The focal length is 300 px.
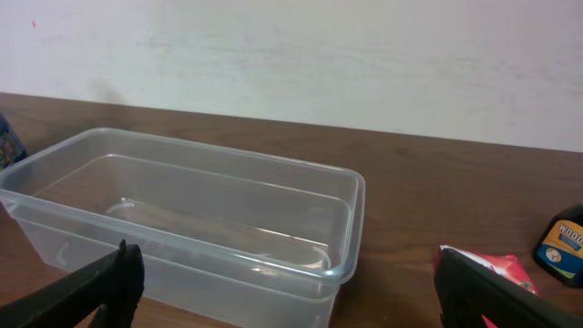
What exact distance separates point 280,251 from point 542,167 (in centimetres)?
48.8

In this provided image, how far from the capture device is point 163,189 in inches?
13.96

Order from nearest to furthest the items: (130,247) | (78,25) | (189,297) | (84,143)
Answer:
(130,247), (189,297), (84,143), (78,25)

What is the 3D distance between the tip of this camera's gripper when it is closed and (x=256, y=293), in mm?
134

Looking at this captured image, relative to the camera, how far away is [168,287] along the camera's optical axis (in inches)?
9.71

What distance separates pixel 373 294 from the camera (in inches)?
11.05

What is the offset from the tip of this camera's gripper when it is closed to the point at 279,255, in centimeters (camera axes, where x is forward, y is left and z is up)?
(22.4, 1.0, -6.5)

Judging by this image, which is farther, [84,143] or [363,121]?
[363,121]

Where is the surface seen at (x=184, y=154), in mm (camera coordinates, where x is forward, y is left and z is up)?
(326, 115, 9)

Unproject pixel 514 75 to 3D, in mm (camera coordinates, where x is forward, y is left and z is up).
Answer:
(501, -386, 150)

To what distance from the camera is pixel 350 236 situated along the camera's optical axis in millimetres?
217

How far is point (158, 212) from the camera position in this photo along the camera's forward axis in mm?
369

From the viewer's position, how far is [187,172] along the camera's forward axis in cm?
33.5

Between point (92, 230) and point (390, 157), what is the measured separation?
441 mm

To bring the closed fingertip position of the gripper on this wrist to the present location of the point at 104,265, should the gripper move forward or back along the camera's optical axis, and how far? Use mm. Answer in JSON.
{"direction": "back", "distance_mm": 17}

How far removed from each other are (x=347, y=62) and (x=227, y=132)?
10.29 inches

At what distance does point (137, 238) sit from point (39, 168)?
0.158 m

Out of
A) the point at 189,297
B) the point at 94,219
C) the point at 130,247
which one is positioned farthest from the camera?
the point at 189,297

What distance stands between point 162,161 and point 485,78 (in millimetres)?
537

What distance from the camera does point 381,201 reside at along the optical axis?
1.335 feet

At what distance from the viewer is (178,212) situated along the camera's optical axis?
0.369 metres

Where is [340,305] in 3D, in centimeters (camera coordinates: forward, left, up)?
(27.0, -4.7, -13.1)

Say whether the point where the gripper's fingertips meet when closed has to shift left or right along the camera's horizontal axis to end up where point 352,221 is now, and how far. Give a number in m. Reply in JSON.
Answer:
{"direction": "right", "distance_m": 0.050}

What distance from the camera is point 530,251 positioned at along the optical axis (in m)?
0.335

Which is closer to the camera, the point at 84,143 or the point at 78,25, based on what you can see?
the point at 84,143

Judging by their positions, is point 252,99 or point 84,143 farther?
point 252,99

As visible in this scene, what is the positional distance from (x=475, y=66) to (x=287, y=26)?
33.5 cm
